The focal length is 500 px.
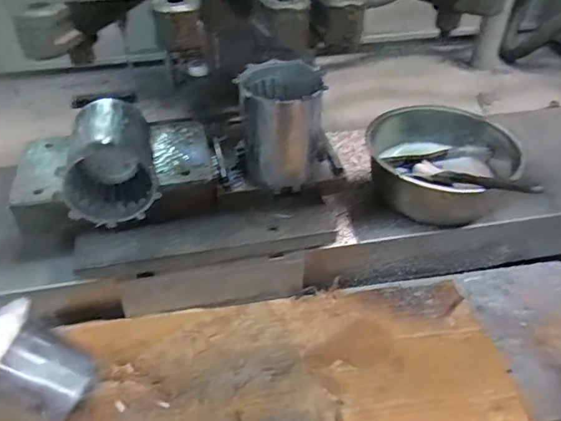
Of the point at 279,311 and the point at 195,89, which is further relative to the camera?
the point at 195,89

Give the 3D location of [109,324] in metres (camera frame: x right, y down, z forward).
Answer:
(-0.199, 0.132, 0.573)

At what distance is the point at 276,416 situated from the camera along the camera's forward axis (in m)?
0.483

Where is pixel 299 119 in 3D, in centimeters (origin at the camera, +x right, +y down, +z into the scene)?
(2.0, -9.7, 53.6)

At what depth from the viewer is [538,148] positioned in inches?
36.65

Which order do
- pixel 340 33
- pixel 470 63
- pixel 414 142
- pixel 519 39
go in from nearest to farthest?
pixel 340 33
pixel 414 142
pixel 470 63
pixel 519 39

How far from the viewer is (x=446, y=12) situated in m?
0.374

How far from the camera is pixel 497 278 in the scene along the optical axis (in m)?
0.635

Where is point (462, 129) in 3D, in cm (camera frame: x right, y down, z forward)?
(24.5, -10.8, 67.8)

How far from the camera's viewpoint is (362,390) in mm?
503

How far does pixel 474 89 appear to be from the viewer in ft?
3.689

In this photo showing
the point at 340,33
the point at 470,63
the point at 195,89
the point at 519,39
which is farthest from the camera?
the point at 519,39

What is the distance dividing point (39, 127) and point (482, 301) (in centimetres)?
91.1

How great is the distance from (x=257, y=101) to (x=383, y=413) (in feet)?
1.098

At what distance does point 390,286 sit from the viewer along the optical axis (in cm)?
61.5

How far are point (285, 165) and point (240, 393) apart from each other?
249 millimetres

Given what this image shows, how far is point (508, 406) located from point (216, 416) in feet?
0.920

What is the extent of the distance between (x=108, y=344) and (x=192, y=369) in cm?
10.4

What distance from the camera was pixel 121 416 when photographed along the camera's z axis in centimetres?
47.8

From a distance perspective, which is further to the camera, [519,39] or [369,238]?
[519,39]

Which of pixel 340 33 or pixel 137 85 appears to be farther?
pixel 137 85

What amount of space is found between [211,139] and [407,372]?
0.353 meters

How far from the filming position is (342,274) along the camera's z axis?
2.060ft
